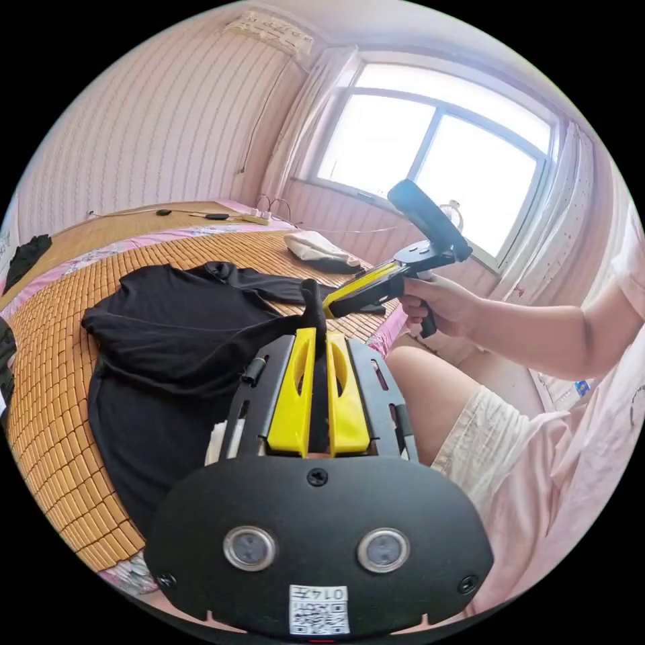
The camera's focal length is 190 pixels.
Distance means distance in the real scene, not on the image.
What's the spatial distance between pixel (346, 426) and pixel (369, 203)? 6 feet
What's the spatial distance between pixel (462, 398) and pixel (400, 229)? 5 feet
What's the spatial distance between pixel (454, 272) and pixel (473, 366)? 3 feet
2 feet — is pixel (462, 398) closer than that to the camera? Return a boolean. True
